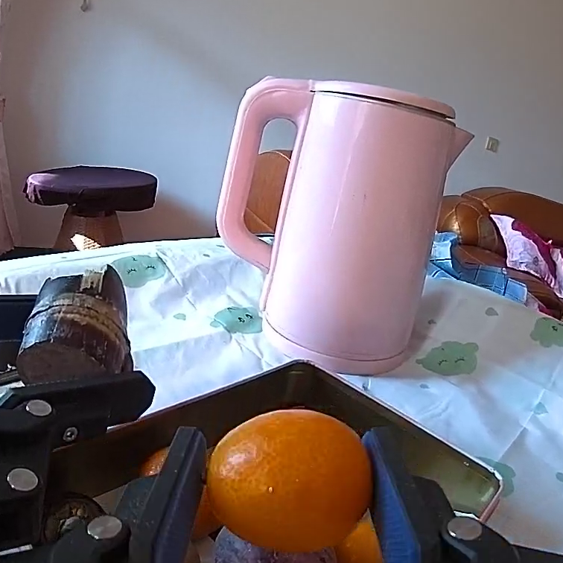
> If a lid made to fit the orange located at (289, 482) were put over the pink kettle, would it be too small?
yes
> If the wrist turned the camera toward the pink kettle, would it be turning right or left?
right
> Using screen coordinates where y increases downward, is the dy needed to move a cursor from the orange located at (289, 482) to the pink kettle negative or positive?
negative
> Trimming the image upward from its lower edge, which of the pink kettle or the orange located at (289, 482) is the last to be trimmed off?
the pink kettle
> Would turning the camera right reduce the error in centring the pink kettle?
yes
